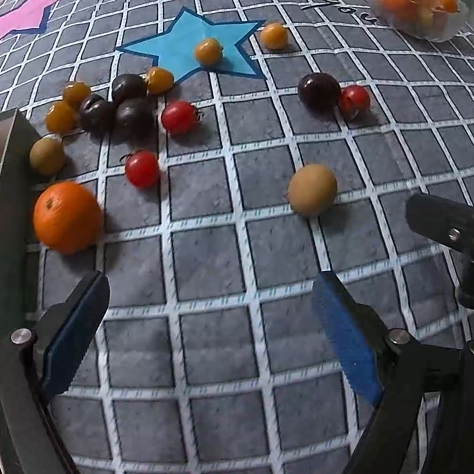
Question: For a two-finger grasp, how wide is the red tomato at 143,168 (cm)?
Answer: 2 cm

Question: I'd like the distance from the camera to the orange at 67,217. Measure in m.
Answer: 0.14 m

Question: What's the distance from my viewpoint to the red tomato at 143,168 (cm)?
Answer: 16 cm

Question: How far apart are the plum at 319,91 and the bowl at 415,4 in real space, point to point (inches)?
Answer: 6 in

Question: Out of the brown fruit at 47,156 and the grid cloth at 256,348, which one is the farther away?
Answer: the brown fruit

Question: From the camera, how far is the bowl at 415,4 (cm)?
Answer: 18 cm

